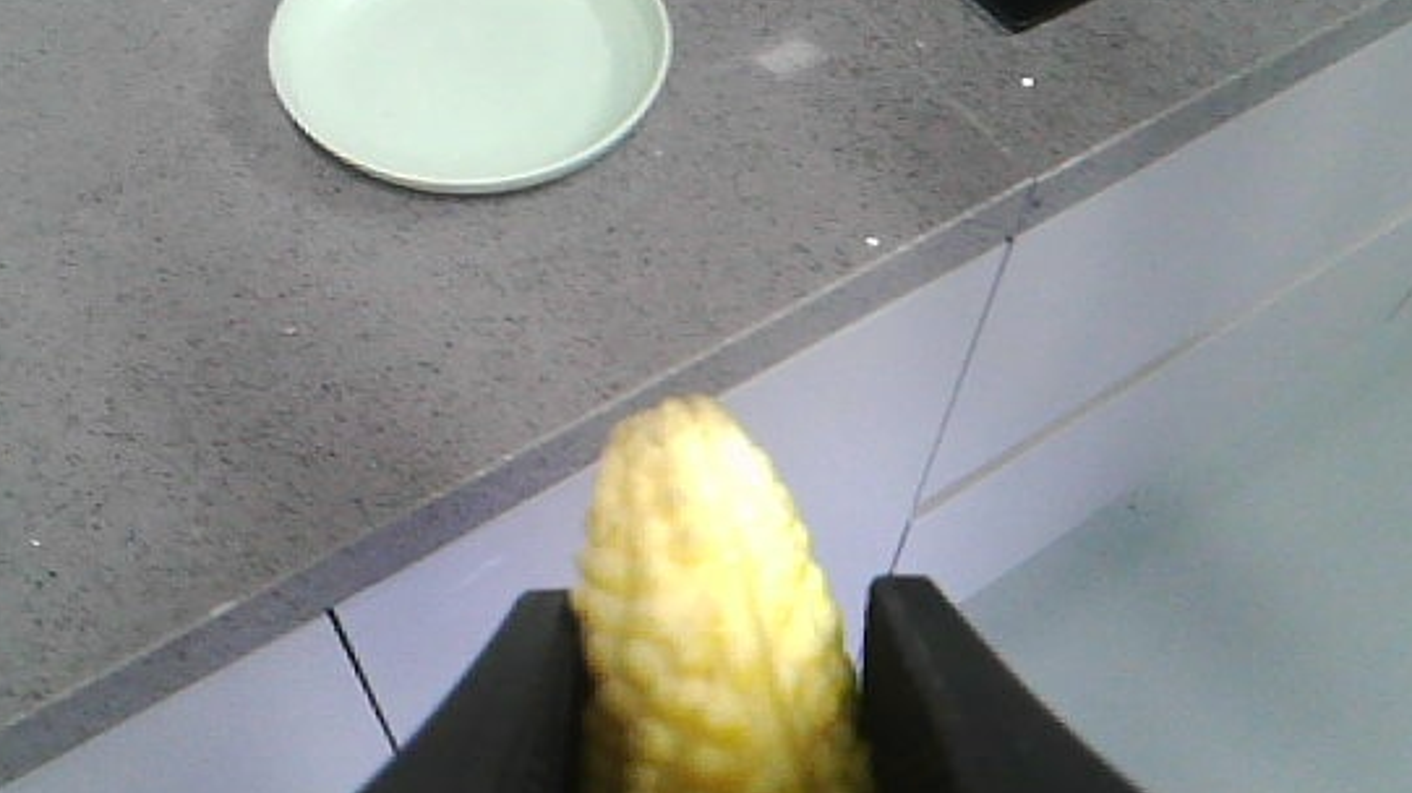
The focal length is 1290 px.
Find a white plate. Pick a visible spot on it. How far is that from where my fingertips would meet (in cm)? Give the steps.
Where the fingertips would meet: at (726, 668), depth: about 12.0 cm
White plate: at (465, 50), depth: about 65.9 cm
Forward = object depth - fingertip depth = 65.9 - 12.0 = 53.9 cm
Right of the fingertips: about -13.1 cm
Down from the fingertips: about -17.9 cm
Total distance = sqrt(forward^2 + right^2 + down^2) = sqrt(53.9^2 + (-13.1)^2 + (-17.9)^2) = 58.3 cm
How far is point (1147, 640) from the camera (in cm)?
137.8
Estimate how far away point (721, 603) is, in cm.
11.1
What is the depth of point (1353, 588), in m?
1.428
